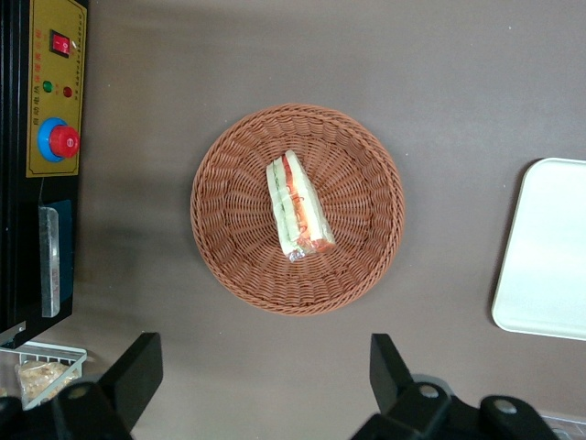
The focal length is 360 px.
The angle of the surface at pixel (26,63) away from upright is 1 deg.
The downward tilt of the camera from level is 78 deg.
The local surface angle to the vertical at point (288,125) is 31 deg.
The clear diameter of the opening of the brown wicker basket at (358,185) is 27.4 cm.
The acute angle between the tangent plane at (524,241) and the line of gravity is 90 deg.
